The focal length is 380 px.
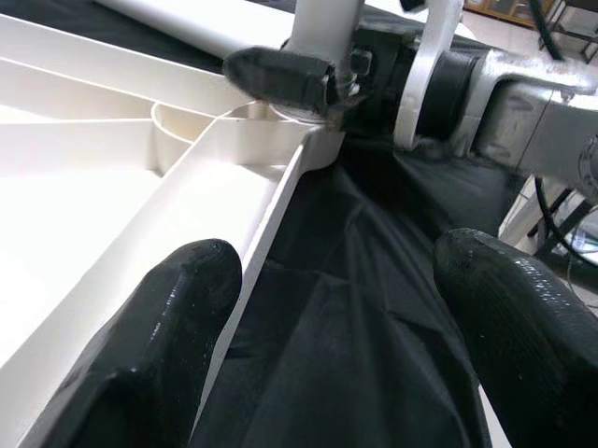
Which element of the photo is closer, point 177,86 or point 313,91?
point 313,91

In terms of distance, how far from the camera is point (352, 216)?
0.21 meters

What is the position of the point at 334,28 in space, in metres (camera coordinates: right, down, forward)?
(0.015, -0.091, 0.174)

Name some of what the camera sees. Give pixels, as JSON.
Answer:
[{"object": "socket", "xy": [279, 109]}]

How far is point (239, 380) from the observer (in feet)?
0.42

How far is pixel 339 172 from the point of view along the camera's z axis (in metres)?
0.24

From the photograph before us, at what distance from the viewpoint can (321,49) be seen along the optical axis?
18.0cm

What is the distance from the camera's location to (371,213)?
21.5 cm

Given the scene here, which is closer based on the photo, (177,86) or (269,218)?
(269,218)

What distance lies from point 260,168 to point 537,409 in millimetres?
171

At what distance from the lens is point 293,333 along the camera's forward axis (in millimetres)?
150

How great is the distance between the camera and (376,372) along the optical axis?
145mm

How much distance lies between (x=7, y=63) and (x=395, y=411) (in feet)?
0.81

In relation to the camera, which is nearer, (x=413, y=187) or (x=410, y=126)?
(x=410, y=126)

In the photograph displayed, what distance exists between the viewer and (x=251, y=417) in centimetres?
12.1

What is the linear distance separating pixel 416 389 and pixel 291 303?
5.9 cm

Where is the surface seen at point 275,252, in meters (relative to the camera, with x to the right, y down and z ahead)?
(-0.013, 0.013, 0.181)
